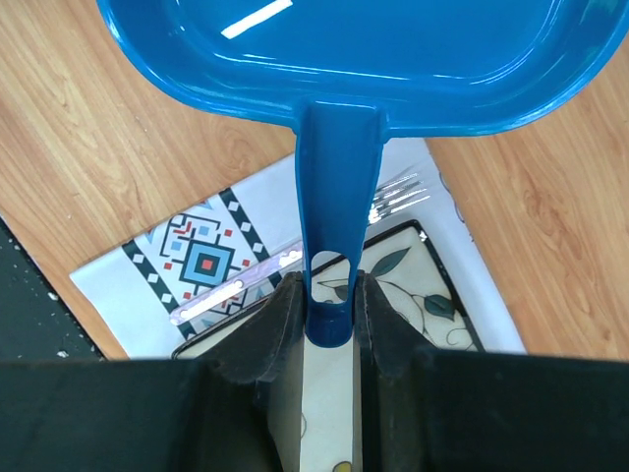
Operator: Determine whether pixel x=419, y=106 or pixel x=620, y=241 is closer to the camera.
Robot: pixel x=419, y=106
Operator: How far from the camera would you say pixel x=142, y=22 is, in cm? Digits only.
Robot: 9.7
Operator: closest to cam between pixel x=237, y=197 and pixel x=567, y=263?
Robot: pixel x=237, y=197
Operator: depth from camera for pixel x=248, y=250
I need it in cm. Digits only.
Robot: 32.5
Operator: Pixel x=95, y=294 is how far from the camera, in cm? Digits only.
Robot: 30.8
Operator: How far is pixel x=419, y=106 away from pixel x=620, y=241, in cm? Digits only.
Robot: 36.8
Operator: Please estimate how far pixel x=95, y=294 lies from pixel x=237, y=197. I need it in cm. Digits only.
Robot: 12.4
